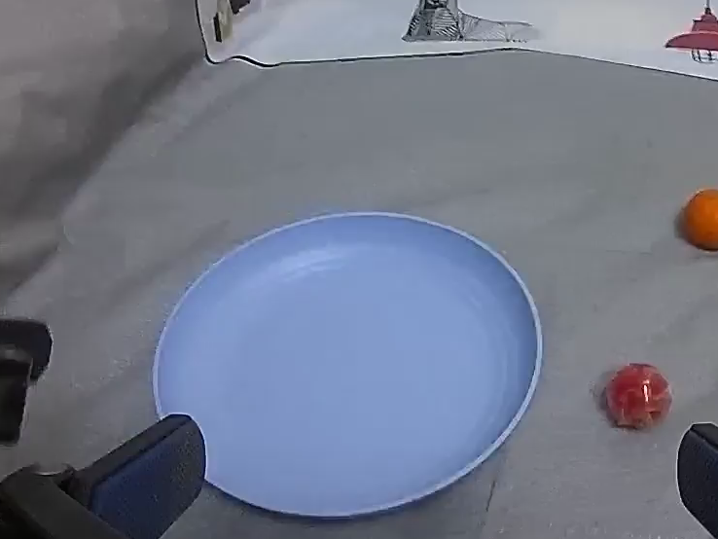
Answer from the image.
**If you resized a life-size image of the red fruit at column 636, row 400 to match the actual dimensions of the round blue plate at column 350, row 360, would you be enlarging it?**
Yes

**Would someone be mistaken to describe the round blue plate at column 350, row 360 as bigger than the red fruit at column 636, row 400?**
No

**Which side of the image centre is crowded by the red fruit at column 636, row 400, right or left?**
Right

